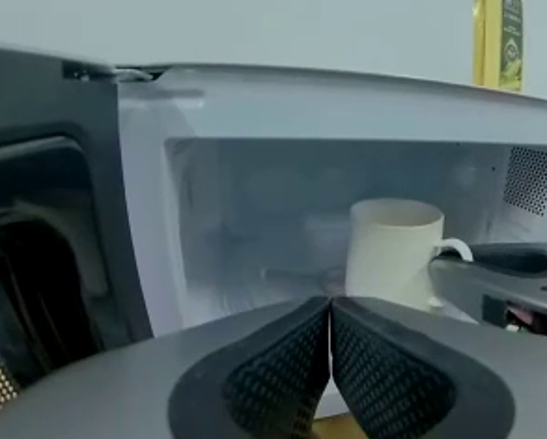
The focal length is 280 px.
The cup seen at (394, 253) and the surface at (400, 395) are 14 centimetres apart.
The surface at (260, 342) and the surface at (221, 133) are 8 centimetres apart.
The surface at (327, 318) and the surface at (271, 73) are 10 centimetres apart.
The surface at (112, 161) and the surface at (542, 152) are 29 centimetres apart.
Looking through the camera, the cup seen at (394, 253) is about 20 centimetres away.
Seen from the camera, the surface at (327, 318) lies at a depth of 11 centimetres.
